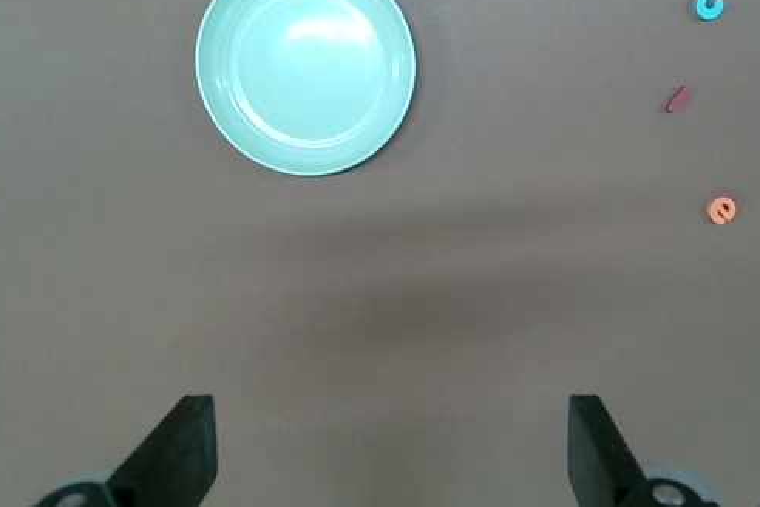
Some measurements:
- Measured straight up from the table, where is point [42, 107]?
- 0.0 cm
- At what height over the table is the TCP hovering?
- 41.5 cm
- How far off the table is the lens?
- 56.7 cm
